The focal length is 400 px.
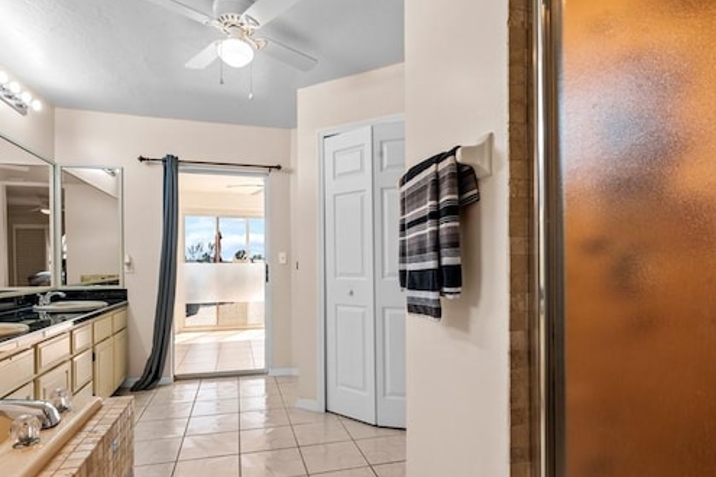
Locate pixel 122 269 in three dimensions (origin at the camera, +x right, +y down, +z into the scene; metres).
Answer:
(-2.23, 0.30, 3.72)

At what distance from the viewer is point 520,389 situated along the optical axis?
45.8 inches

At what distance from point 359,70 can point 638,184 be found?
2430 millimetres

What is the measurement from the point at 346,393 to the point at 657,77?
266 cm

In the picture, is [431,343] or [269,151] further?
[269,151]

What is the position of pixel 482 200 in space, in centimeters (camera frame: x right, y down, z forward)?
(40, -12, 132)

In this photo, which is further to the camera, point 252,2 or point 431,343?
point 252,2

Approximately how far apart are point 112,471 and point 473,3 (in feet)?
6.16

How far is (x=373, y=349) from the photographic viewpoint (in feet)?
9.23

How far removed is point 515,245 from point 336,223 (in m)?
1.99

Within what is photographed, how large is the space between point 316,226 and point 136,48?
66.6 inches

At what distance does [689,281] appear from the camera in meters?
0.80

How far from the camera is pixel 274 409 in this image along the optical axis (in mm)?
3092

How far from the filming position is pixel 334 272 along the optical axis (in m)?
3.07

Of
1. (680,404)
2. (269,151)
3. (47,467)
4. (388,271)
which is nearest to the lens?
(680,404)

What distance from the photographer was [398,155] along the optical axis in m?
2.81

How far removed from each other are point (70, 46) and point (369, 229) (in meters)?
2.27

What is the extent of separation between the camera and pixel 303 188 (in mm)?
3296

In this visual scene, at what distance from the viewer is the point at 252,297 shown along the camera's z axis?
6090mm

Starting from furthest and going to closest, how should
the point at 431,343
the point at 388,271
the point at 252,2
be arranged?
the point at 388,271 > the point at 252,2 > the point at 431,343

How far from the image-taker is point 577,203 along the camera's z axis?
108 cm

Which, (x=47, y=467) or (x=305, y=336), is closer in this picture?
(x=47, y=467)

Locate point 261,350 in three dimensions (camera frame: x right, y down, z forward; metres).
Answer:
(-1.22, 1.42, 4.98)
